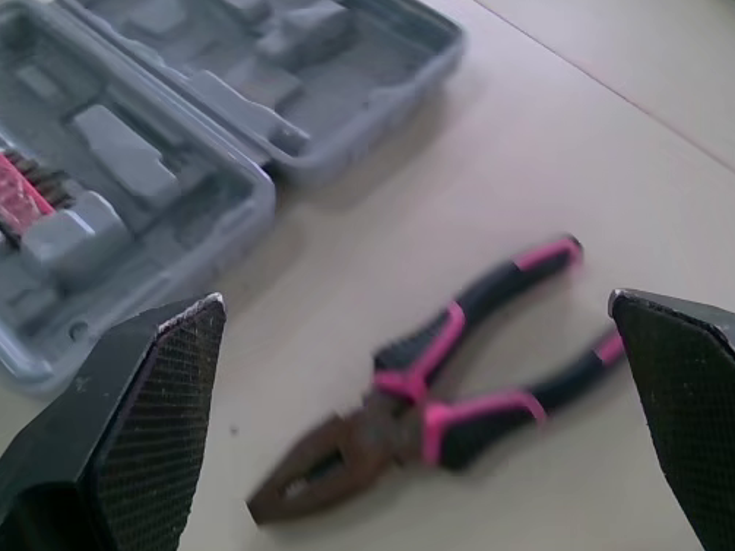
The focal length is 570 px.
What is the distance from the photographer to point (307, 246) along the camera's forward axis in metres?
0.232

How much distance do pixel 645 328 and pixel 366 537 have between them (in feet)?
0.394

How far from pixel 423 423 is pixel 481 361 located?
0.034m

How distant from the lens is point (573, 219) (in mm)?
237

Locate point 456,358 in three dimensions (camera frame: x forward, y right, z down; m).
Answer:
(0.205, 0.032, 0.030)

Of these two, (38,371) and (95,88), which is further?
(95,88)

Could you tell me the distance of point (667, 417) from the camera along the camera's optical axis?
0.084 m

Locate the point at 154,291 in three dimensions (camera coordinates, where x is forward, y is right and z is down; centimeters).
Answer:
(20.9, -7.8, 0.6)

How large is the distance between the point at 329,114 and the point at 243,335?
0.118 meters

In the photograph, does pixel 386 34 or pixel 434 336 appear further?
pixel 386 34

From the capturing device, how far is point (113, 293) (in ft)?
0.743

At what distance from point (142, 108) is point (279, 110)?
6.2 cm

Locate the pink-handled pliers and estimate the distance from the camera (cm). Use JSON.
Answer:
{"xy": [440, 407], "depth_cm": 18.7}

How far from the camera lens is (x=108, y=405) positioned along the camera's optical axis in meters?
0.063

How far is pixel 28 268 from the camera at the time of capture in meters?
0.227

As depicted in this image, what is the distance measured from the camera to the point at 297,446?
0.607ft

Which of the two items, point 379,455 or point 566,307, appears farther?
point 566,307

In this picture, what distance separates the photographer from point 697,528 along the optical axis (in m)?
0.077
